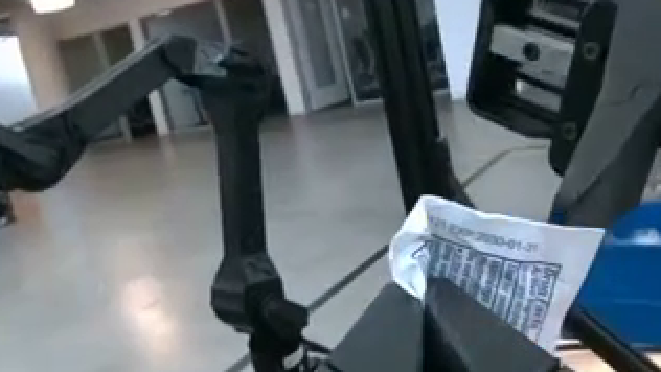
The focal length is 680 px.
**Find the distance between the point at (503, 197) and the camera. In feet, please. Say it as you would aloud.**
thirteen feet

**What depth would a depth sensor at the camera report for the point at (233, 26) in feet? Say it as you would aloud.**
nineteen feet

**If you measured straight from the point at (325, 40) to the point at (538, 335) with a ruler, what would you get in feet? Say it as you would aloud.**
nineteen feet

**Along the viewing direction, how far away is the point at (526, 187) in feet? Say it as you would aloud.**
thirteen feet

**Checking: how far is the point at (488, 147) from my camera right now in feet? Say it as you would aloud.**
sixteen feet

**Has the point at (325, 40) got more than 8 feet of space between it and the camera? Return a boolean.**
true

